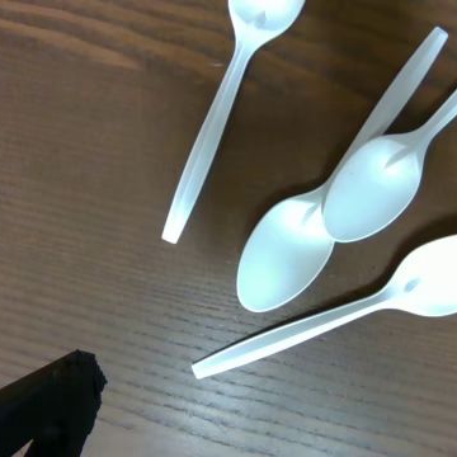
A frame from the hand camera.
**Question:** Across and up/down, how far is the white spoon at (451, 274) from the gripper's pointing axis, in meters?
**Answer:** It's 0.078 m right and 0.034 m down.

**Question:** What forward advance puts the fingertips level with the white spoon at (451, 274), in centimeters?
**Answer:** About 9.6 cm, forward only.

